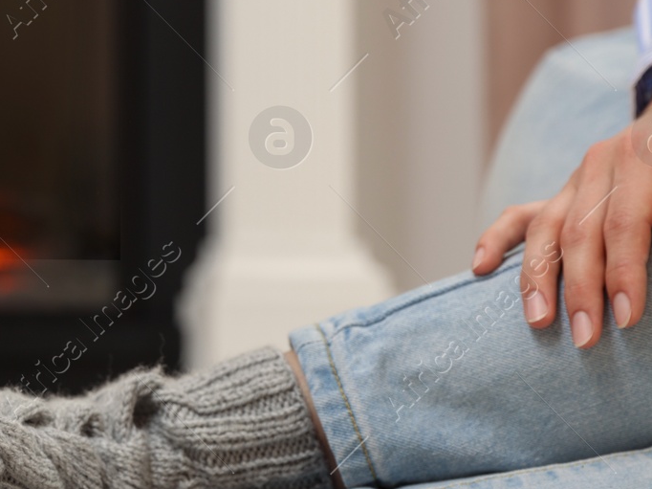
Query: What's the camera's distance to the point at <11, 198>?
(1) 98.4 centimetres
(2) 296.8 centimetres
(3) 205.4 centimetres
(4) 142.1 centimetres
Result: (3) 205.4 centimetres
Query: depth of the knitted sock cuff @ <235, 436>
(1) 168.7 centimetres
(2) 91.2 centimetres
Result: (2) 91.2 centimetres
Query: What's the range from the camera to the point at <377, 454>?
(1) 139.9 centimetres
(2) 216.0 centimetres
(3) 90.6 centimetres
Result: (3) 90.6 centimetres
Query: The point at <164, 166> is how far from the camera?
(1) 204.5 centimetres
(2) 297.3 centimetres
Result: (1) 204.5 centimetres
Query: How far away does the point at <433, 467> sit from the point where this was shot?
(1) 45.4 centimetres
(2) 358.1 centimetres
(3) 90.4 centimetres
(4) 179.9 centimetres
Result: (3) 90.4 centimetres
